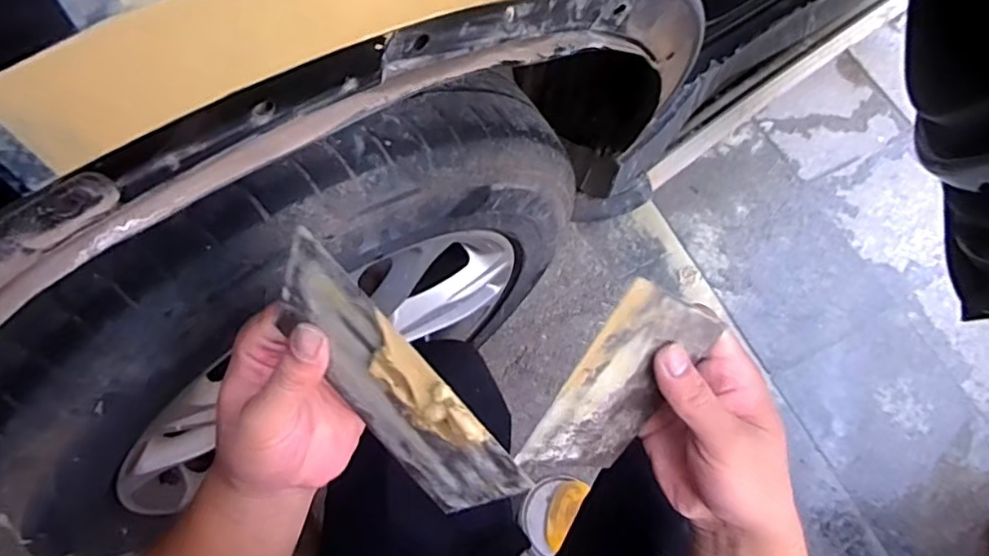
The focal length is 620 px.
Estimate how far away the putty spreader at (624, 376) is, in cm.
35.1
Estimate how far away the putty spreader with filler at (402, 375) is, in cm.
29.1
